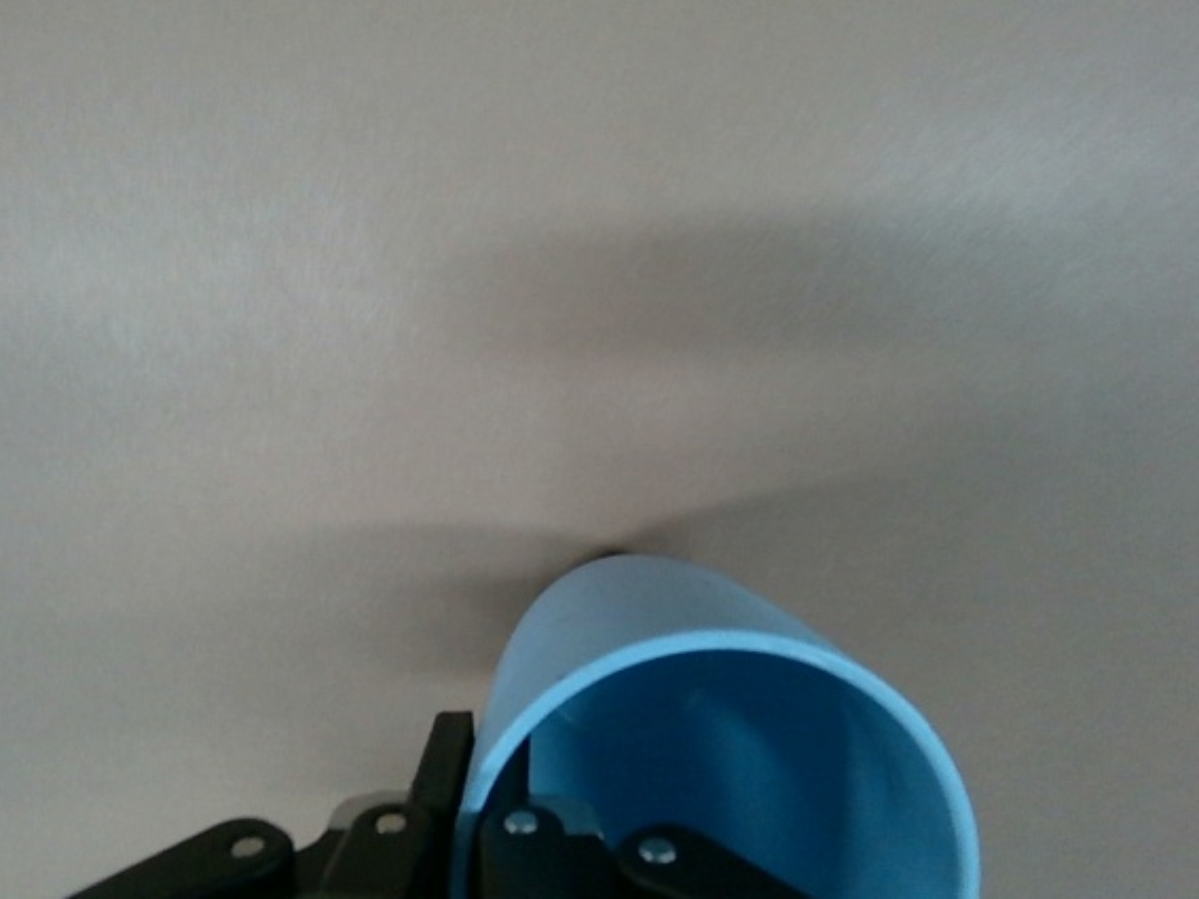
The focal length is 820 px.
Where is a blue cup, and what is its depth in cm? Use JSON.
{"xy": [675, 699], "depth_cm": 22.1}
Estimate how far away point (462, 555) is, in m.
0.215
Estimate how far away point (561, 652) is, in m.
0.137
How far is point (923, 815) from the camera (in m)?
0.137
